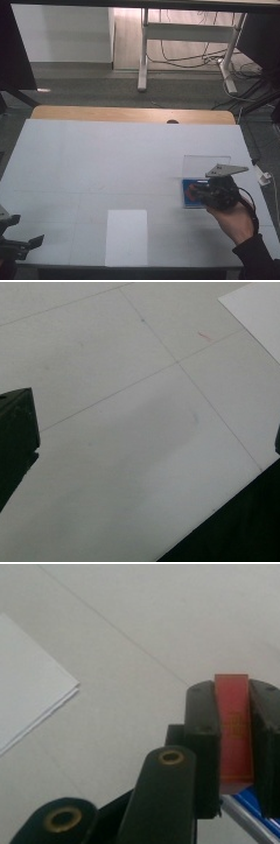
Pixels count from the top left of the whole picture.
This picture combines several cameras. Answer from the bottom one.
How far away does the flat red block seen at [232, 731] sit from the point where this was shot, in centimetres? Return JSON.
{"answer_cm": 9.2}
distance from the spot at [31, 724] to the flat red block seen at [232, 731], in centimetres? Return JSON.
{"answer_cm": 16.2}
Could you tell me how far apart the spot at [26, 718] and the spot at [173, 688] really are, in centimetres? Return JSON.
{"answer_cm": 9.8}
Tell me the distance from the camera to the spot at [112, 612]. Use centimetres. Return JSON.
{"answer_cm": 25.4}
